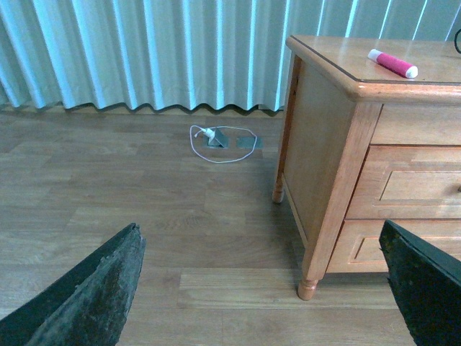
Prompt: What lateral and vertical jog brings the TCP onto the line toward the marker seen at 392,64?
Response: 8.8 inches right / 0.1 inches up

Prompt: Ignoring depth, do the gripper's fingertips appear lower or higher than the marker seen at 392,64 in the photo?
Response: lower

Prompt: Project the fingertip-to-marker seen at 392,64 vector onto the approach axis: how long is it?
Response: 14.0 inches

